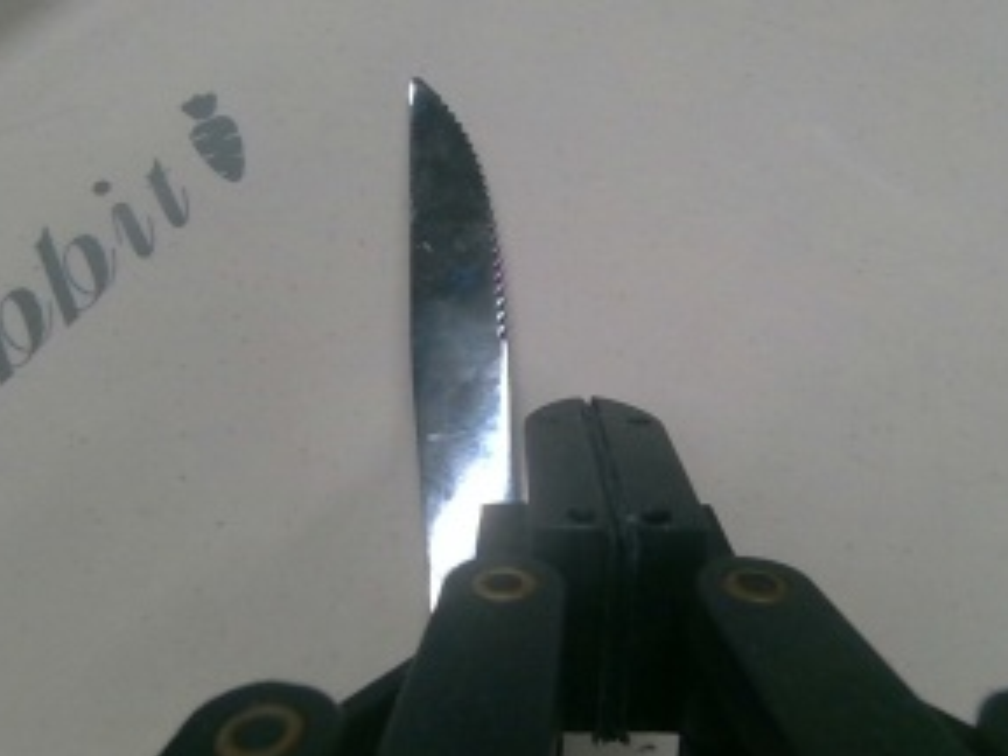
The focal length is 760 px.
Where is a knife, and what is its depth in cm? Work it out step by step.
Position in the image: (460, 306)
Edges: (410, 343), (504, 337)
Size in the image = √((504 - 410)² + (343 - 337)²) = 94 px
True size ≈ 1.5 cm
Distance from the camera = focal length · true size / size in the image = 760 · 1.5 / 94 = 12.1 cm
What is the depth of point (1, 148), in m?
0.133
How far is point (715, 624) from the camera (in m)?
0.067
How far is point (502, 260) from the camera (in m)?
0.130
